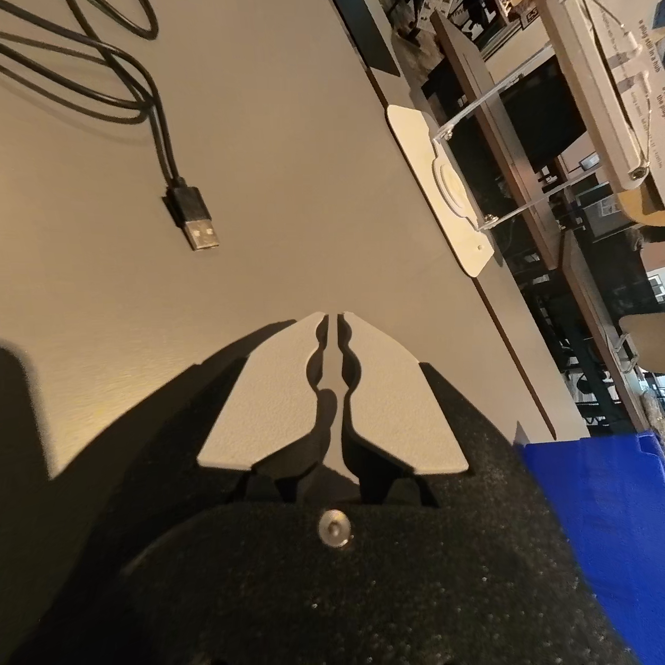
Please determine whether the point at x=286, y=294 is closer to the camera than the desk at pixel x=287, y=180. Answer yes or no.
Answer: yes
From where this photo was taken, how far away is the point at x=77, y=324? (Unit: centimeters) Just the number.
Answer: 9.8
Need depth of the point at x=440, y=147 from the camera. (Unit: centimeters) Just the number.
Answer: 38.6
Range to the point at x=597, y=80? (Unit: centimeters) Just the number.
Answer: 27.9
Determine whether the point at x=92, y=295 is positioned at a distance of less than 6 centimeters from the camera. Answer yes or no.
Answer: no
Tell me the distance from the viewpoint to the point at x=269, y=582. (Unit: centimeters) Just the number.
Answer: 4.2
